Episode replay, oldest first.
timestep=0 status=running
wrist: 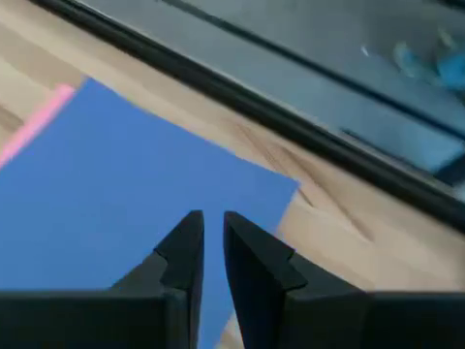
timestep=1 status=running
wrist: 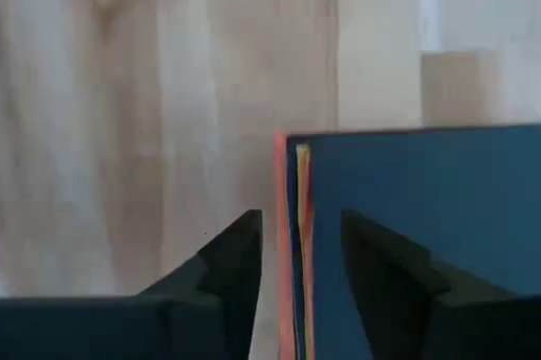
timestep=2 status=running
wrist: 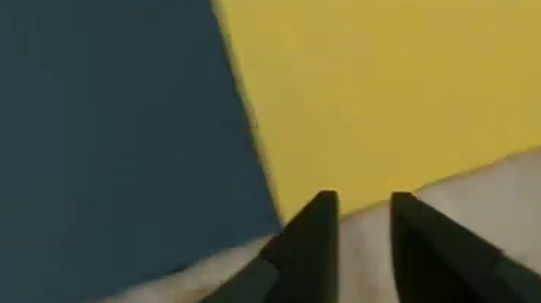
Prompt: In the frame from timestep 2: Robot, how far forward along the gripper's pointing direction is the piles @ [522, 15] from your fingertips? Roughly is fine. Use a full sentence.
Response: Looking down the gripper's axis, the fingertips are behind the piles @ [522, 15] by 0.16 metres.

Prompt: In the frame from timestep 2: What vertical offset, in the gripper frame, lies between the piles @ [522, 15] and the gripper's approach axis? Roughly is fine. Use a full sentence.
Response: The TCP, moving up or down in the tool frame to center on the piles @ [522, 15], needs to go 0.03 metres up.

